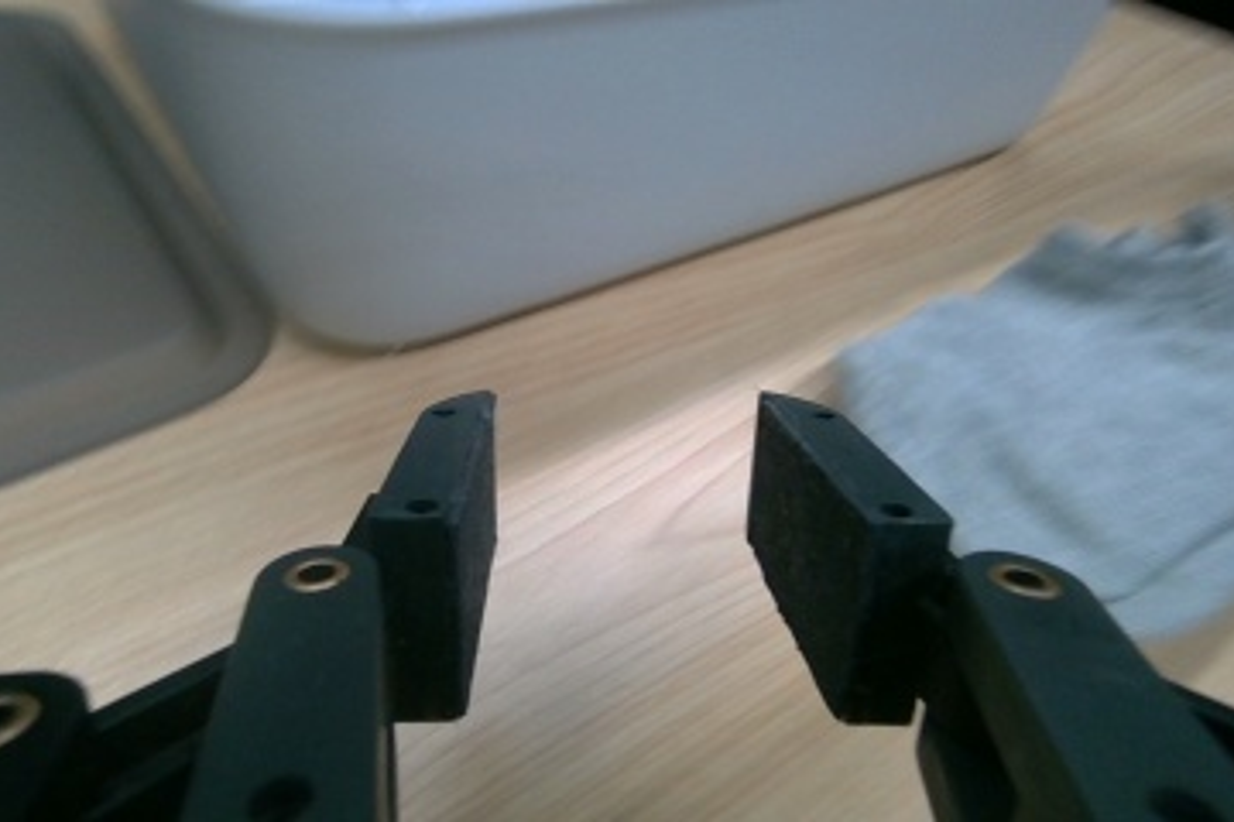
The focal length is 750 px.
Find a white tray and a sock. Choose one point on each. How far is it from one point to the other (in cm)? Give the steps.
White tray: pixel (601, 155), depth ≈ 16.5 cm
Sock: pixel (1098, 426), depth ≈ 16.9 cm
Gap across the image ≈ 12.9 cm
Depth gap = 16.9 - 16.5 = 0.4 cm
Straight-line distance = sqrt(gap across the image^2 + depth gap^2) = sqrt(12.9^2 + 0.4^2) = 12.9 cm
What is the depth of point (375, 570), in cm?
6.9
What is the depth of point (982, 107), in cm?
24.4
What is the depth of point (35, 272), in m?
0.183
